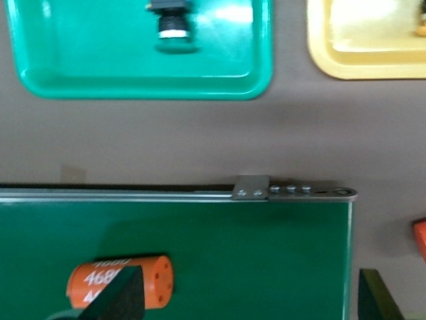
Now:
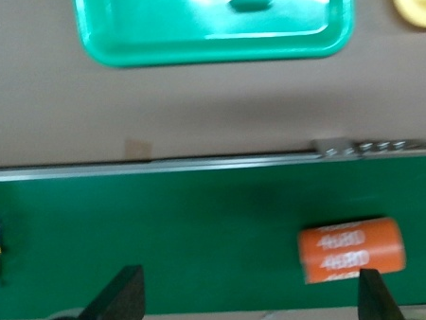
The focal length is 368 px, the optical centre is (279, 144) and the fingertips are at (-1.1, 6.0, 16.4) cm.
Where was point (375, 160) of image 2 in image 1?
[282, 203]
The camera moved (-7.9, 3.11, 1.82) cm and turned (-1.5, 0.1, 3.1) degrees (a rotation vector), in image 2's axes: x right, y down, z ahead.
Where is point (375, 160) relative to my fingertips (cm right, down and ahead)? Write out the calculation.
Match in image 1: (282, 203)
Lens distortion: small
Corrected for the turn = (282, 203) rotated by (1.5, -0.1, -3.1) degrees = (284, 193)
Parallax in x = 284 - 375 = -91 px
Pixels from centre = 284 - 279 = 5 px
Depth = (focal length × move right - pixels from centre × move ahead) / parallax = (368 × (-7.9) - 5 × 1.82) / (-91) = (-2907.2 - 9.1) / (-91) = -2916.3 / (-91) = 32.0 cm
Right of the camera = (x - centre x) × depth / focal length = (375 - 279) × 32.0 / 368 = 8.3 cm
Down from the camera = (y - centre y) × depth / focal length = (160 - 144) × 32.0 / 368 = 1.4 cm
From the fingertips = (right, down, depth) - fingertips = (8.3, 1.4, 32.0) - (-1.1, 6.0, 16.4) = (9.4, -4.6, 15.6) cm
Between the fingers? no
